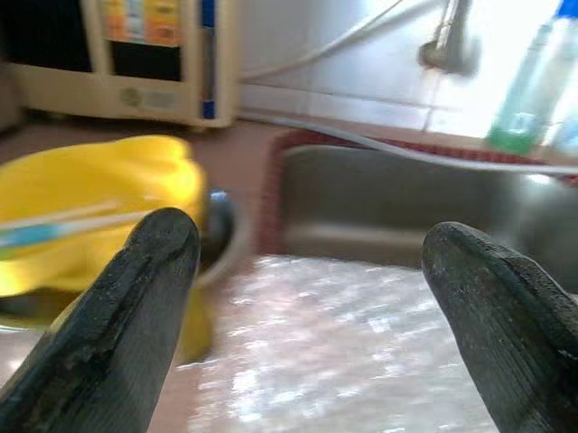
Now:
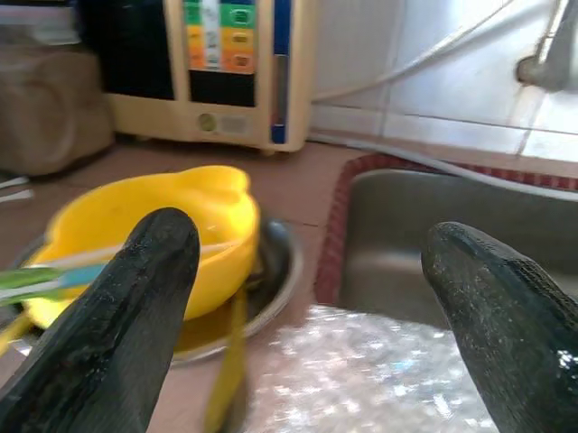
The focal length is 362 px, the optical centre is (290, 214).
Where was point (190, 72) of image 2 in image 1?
[110, 43]
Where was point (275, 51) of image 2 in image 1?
[202, 24]
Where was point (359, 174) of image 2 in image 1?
[288, 149]
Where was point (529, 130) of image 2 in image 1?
[433, 108]
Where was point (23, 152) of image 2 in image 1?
out of view
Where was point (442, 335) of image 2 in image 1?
[374, 269]
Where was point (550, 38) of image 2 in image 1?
[448, 26]
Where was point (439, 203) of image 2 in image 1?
[361, 175]
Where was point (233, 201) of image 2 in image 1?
[170, 171]
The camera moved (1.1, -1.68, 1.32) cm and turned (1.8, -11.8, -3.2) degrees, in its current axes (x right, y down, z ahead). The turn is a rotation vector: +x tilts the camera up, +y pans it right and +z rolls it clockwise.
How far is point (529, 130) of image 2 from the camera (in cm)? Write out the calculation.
In image 1: (433, 108)
Lens distortion: small
Corrected for the turn = (433, 108) rotated by (-1.8, 11.8, 3.2) degrees = (533, 120)
Shift in y = 120 - 130 = -10 px
Pixels from centre = 120 - 214 = -94 px
Depth = (focal length * move down - pixels from centre * move ahead) / shift = (362 * (-1.68) - (-94) * 1.32) / (-10) = (-608.16 - (-124.08)) / (-10) = -484.08 / (-10) = 48.4 cm
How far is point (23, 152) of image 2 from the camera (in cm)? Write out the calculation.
In image 1: out of view, so can't triangulate
Estimated depth ~ 31.6 cm
